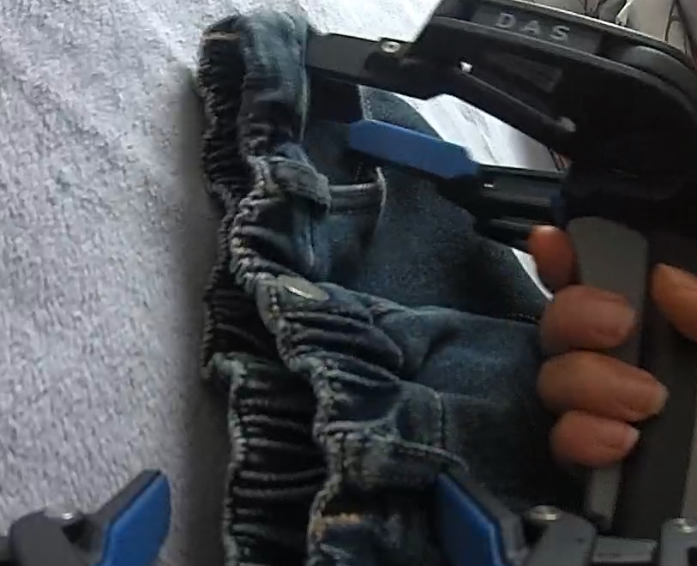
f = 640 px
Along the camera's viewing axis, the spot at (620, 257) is 7 in out.
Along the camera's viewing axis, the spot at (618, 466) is 6 in out.
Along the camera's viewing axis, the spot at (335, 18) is 14 in out.
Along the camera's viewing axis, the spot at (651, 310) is 6 in out.
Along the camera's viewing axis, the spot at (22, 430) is 5 in out.
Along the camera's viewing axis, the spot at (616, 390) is 6 in out.
